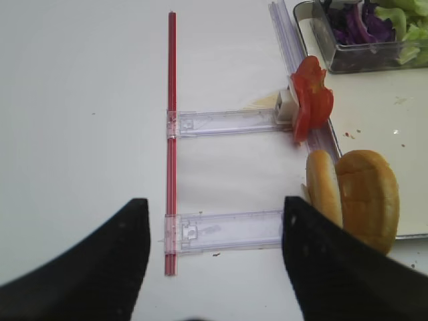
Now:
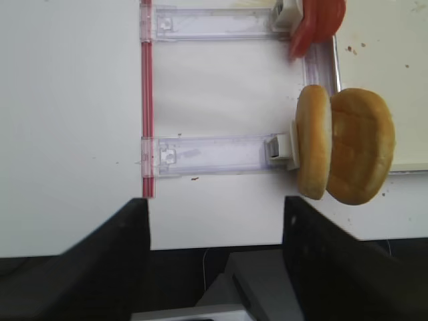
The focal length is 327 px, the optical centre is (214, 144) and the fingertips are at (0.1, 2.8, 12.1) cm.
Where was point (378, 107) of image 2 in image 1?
[374, 157]
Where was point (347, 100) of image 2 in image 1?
[348, 161]
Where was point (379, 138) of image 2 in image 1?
[381, 182]
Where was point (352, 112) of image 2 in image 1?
[354, 169]
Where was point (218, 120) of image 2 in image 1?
[236, 198]
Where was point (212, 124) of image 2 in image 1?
[230, 202]
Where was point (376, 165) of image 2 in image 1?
[385, 207]
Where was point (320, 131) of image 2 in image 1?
[326, 180]
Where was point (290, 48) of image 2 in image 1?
[293, 135]
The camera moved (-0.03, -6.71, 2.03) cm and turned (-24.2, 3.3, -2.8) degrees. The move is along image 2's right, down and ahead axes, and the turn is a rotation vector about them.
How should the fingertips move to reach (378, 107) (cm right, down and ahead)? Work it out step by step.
In image 1: (374, 157)
Lens distortion: small
Without the rotation = (374, 157) rotated by (24.2, -3.3, 2.8) degrees = (364, 22)
Disparity in y = 22 - 107 = -85 px
Pixels from centre = 22 - 144 = -122 px
Depth = (focal length · move down - pixels from centre · move ahead) / disparity = (327 · (-6.71) - (-122) · 2.03) / (-85) = (-2194.17 - (-247.66)) / (-85) = -1946.51 / (-85) = 22.9 cm
Right of the camera = (x - centre x) · depth / focal length = (378 - 214) · 22.9 / 327 = 11.5 cm
Down from the camera = (y - centre y) · depth / focal length = (107 - 144) · 22.9 / 327 = -2.6 cm
Offset = (right, down, depth) - fingertips = (11.5, -2.6, 22.9) - (0.1, 2.8, 12.1) = (11.4, -5.4, 10.8) cm
If I closed now, would that point be between the fingertips? no
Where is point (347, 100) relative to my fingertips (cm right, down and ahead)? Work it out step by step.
In image 1: (348, 161)
Lens distortion: small
Without the rotation = (348, 161) rotated by (24.2, -3.3, 2.8) degrees = (337, 25)
Disparity in y = 25 - 100 = -75 px
Pixels from centre = 25 - 144 = -119 px
Depth = (focal length · move down - pixels from centre · move ahead) / disparity = (327 · (-6.71) - (-119) · 2.03) / (-75) = (-2194.17 - (-241.57)) / (-75) = -1952.6 / (-75) = 26.0 cm
Right of the camera = (x - centre x) · depth / focal length = (347 - 214) · 26.0 / 327 = 10.6 cm
Down from the camera = (y - centre y) · depth / focal length = (100 - 144) · 26.0 / 327 = -3.5 cm
Offset = (right, down, depth) - fingertips = (10.6, -3.5, 26.0) - (0.1, 2.8, 12.1) = (10.5, -6.3, 13.9) cm
If I closed now, would that point be between the fingertips? no
